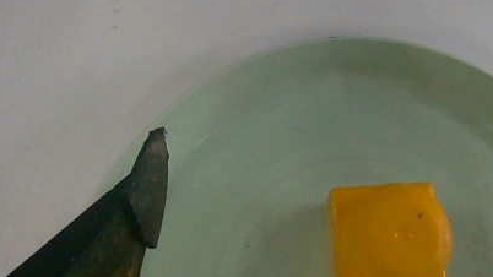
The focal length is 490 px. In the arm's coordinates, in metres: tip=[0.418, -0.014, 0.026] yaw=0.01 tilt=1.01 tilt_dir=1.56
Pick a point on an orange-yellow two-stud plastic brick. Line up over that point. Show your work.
Orange-yellow two-stud plastic brick: at (395, 273)
Where the gripper would land: (354, 214)
Error right in the image ≈ 0.009 m
Error up in the image ≈ -0.014 m
Image right, in the arm's axes = (cos(yaw), sin(yaw)) = (cos(0.01), sin(0.01)) = (1.000, 0.010)
Image up, in the arm's axes = (-sin(yaw), cos(yaw)) = (-0.010, 1.000)
Move = error right × image right + error up × image up = 0.009 × (1.000, 0.010) + (-0.014) × (-0.010, 1.000) = (0.009, -0.014) m
New position = tip + move = (0.418, -0.014) + (0.009, -0.014) = (0.427, -0.028) m
Distance to move = √(0.009² + (-0.014)²) = 0.017 m
Already lined up (within 0.02 m)? 0.017 < 0.02, so yes
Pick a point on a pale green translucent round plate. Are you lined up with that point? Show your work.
Pale green translucent round plate: at (286, 126)
Where the gripper would land: (354, 214)
Error right in the image ≈ -0.021 m
Error up in the image ≈ 0.044 m
Image right, in the arm's axes = (cos(yaw), sin(yaw)) = (cos(0.01), sin(0.01)) = (1.000, 0.010)
Image up, in the arm's axes = (-sin(yaw), cos(yaw)) = (-0.010, 1.000)
Move = error right × image right + error up × image up = -0.021 × (1.000, 0.010) + 0.044 × (-0.010, 1.000) = (-0.021, 0.044) m
New position = tip + move = (0.418, -0.014) + (-0.021, 0.044) = (0.397, 0.030) m
Distance to move = √((-0.021)² + 0.044²) = 0.049 m
Lined up (within 0.02 m)? 0.049 ≥ 0.02, so no
